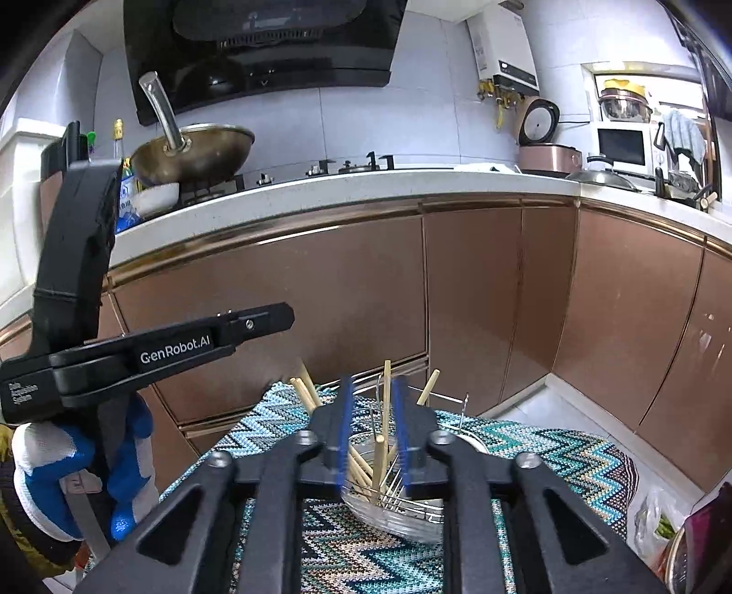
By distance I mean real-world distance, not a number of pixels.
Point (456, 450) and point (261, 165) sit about 995 mm from each other.
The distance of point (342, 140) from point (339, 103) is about 150 mm.
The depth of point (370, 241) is 466 mm.
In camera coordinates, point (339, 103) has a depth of 810 mm.
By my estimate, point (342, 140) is 872 mm from the camera.
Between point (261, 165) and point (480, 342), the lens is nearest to point (480, 342).
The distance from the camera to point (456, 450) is 76 mm.
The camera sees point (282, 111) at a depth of 754 mm.
